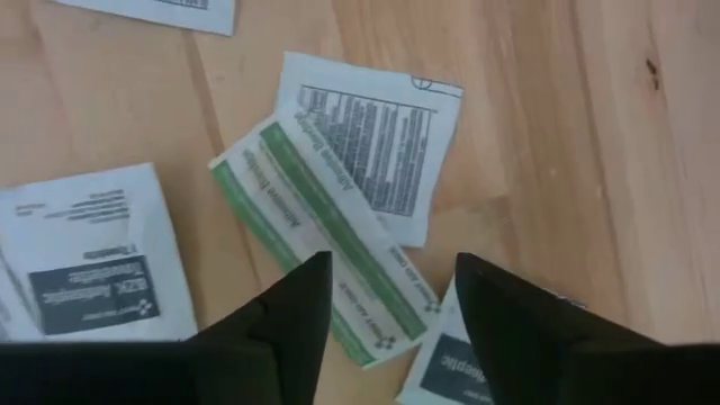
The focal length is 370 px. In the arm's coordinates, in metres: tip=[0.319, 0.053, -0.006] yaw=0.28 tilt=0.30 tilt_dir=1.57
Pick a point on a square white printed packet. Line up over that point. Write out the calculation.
Square white printed packet: pixel (377, 142)
Where the gripper would land: (399, 258)
Gap right in the picture ≈ -0.007 m
Gap up in the picture ≈ 0.036 m
Picture right, in the arm's axes = (cos(yaw), sin(yaw)) = (cos(0.28), sin(0.28)) = (0.961, 0.276)
Picture up, in the arm's axes = (-sin(yaw), cos(yaw)) = (-0.276, 0.961)
Move = gap right × picture right + gap up × picture up = -0.007 × (0.961, 0.276) + 0.036 × (-0.276, 0.961) = (-0.017, 0.033) m
Goal = tip + move = (0.319, 0.053) + (-0.017, 0.033) = (0.302, 0.086) m
Length of the move = √((-0.017)² + 0.033²) = 0.037 m
Lined up before the move (within 0.02 m)? 0.037 ≥ 0.02, so no
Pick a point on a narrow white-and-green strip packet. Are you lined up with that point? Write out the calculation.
Narrow white-and-green strip packet: pixel (321, 243)
Where the gripper would land: (399, 258)
Gap right in the picture ≈ -0.025 m
Gap up in the picture ≈ 0.005 m
Picture right, in the arm's axes = (cos(yaw), sin(yaw)) = (cos(0.28), sin(0.28)) = (0.961, 0.276)
Picture up, in the arm's axes = (-sin(yaw), cos(yaw)) = (-0.276, 0.961)
Move = gap right × picture right + gap up × picture up = -0.025 × (0.961, 0.276) + 0.005 × (-0.276, 0.961) = (-0.025, -0.002) m
Goal = tip + move = (0.319, 0.053) + (-0.025, -0.002) = (0.294, 0.051) m
Length of the move = √((-0.025)² + (-0.002)²) = 0.025 m
Lined up (within 0.02 m)? 0.025 ≥ 0.02, so no
